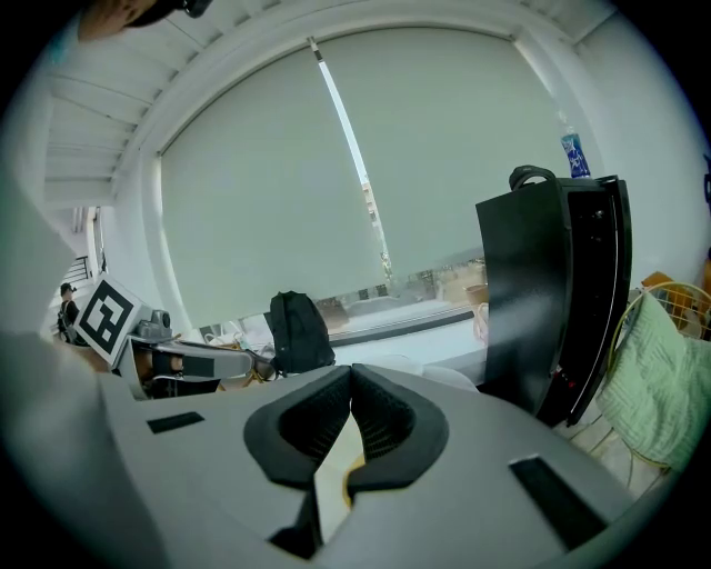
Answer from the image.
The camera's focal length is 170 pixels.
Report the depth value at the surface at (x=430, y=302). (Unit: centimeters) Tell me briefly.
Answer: About 111.1 centimeters from the camera.
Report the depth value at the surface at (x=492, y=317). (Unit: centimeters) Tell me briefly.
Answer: About 58.9 centimeters from the camera.
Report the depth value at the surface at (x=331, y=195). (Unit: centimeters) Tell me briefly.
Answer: About 83.5 centimeters from the camera.
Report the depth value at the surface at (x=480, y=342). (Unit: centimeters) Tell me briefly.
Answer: About 73.3 centimeters from the camera.
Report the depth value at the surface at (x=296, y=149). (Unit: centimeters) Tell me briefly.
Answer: About 78.3 centimeters from the camera.
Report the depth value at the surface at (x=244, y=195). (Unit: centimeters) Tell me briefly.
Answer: About 87.0 centimeters from the camera.
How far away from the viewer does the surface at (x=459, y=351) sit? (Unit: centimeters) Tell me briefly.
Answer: Around 73.7 centimeters.
